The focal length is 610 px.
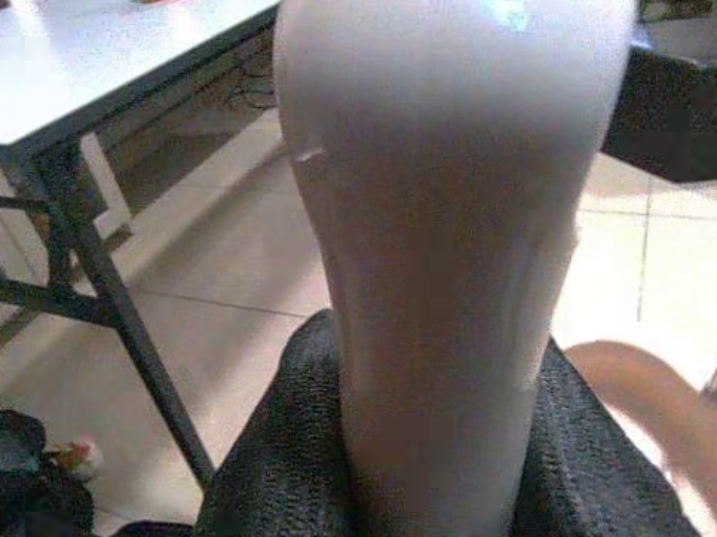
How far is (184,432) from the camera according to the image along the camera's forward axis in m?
0.736

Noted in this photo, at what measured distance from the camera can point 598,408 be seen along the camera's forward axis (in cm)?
6.5

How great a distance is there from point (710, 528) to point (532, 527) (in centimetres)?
53.0

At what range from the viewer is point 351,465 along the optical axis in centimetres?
6.2

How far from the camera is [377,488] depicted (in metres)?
0.060

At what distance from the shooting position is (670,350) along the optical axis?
1.669 feet

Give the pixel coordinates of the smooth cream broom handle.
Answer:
(454, 238)

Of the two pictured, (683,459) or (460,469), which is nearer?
(460,469)

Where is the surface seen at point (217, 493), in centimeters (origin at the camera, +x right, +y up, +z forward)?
(-1.4, -2.3, 6.0)

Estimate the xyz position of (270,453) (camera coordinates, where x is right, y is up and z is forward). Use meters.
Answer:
(-0.009, -0.019, 0.060)

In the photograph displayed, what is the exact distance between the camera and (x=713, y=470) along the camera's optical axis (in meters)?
0.486

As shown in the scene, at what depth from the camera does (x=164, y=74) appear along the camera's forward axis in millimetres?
593

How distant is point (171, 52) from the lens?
61.4 centimetres

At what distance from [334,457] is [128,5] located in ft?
3.287

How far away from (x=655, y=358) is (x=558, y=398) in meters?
0.505

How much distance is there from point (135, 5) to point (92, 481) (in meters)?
0.759

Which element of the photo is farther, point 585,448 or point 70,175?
point 70,175
